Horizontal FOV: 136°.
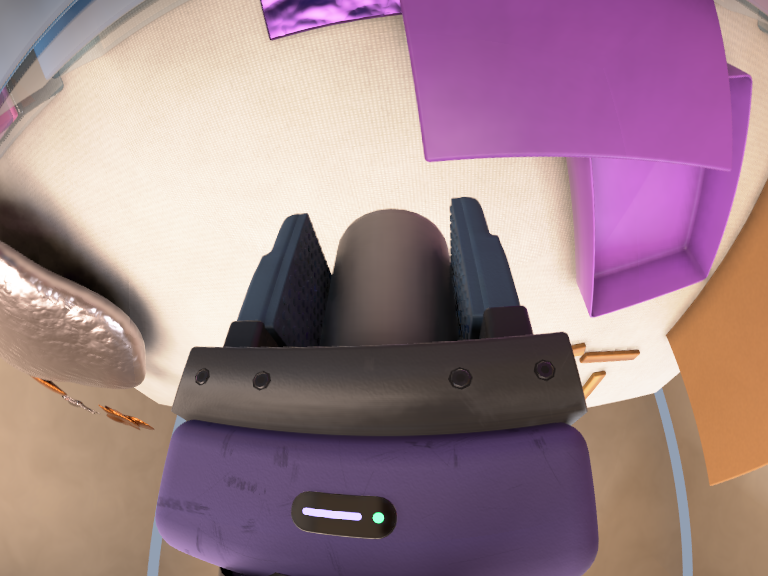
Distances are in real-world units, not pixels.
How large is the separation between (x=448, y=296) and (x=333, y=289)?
0.143ft

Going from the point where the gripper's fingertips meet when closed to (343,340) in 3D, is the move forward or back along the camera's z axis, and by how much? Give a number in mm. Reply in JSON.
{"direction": "back", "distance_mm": 30}

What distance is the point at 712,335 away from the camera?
1.320ft

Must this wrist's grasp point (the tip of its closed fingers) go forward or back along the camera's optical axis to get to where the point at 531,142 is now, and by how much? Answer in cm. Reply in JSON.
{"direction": "forward", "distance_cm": 7.5}

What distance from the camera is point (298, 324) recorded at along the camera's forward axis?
0.340 ft

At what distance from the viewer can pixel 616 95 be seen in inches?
6.64

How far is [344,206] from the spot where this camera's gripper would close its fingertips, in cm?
25.0

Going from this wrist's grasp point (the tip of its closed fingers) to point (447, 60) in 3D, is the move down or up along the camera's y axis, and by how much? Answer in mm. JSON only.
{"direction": "up", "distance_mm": 146}

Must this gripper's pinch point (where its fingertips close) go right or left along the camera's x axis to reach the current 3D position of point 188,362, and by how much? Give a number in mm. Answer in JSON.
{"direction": "left", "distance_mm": 52}

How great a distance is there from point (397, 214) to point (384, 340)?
0.201 feet

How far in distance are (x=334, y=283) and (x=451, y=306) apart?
0.150 feet

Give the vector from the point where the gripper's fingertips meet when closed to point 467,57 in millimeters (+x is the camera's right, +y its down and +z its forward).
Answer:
(60, -147, 58)

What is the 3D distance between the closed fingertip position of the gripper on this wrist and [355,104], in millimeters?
209

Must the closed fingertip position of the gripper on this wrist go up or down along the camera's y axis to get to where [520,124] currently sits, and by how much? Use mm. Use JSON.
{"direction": "up", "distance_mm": 100}

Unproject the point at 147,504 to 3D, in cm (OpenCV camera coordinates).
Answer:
(-207.0, 189.5, 184.9)

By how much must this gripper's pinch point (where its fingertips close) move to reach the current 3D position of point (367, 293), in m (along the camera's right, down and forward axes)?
(-0.006, 0.021, -0.021)

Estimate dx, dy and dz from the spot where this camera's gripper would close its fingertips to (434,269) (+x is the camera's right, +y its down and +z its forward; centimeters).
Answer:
(1.9, 1.2, -0.9)

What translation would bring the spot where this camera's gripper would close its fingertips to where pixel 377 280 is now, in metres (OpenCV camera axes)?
(-0.003, 0.016, -0.019)

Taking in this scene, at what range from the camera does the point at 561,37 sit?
16.1cm

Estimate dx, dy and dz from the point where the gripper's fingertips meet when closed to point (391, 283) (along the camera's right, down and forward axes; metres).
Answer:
(0.002, 0.017, -0.020)
